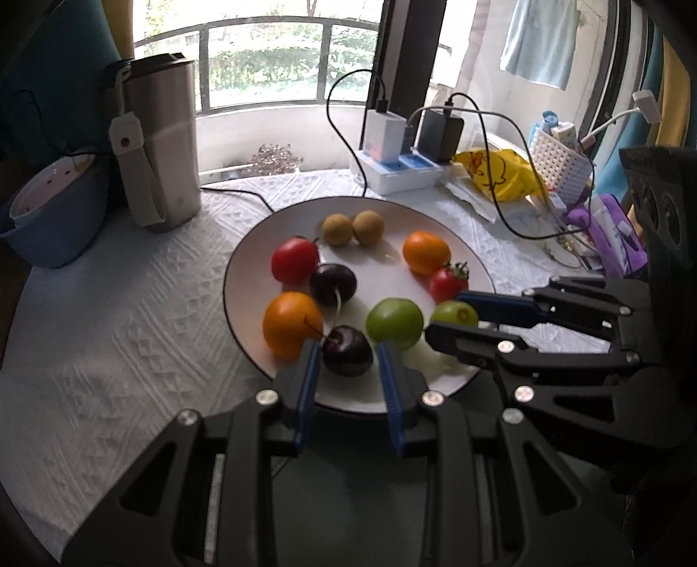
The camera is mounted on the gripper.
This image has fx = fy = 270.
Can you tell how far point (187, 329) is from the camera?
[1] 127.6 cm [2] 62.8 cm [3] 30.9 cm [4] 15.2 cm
4
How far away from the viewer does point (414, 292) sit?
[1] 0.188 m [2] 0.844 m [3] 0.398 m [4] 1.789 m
1
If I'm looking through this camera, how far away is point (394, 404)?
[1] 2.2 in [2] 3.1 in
2
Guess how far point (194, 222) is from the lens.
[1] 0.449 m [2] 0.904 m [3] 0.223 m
3
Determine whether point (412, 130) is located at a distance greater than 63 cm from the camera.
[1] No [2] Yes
1
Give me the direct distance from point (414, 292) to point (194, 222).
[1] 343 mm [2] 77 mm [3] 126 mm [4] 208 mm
4
